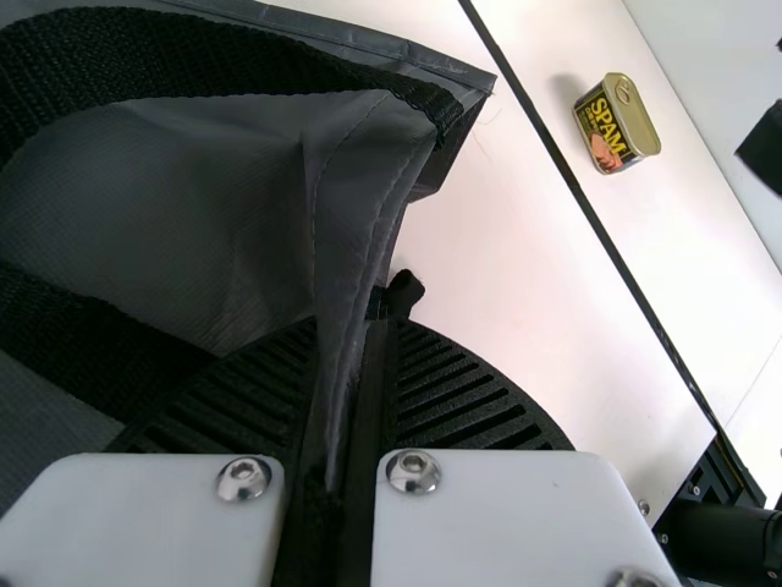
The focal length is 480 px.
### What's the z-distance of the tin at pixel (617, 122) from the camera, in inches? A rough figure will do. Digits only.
18

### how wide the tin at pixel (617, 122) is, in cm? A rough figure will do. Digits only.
6

